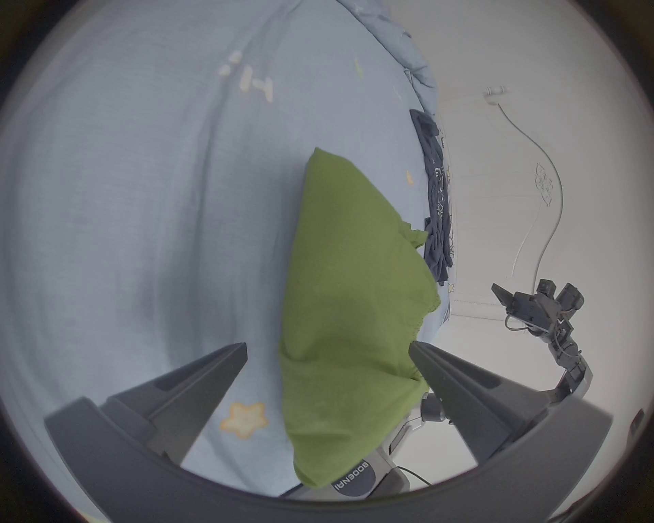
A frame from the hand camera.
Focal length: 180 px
**Note to self: check how much farther the point at 427,226 is from the camera than the point at 389,142. Answer in cm. Roughly is fine.**
15 cm

**Could you estimate how far the point at 335,126 is from the camera, in cm? Roughly is fine.**
15 cm

**Estimate the distance between the camera and the point at 228,222. Answer in cm. Roughly is fine.**
9 cm

**Quick one: depth of the point at 178,250, in cm? Roughly is fine.**
7 cm

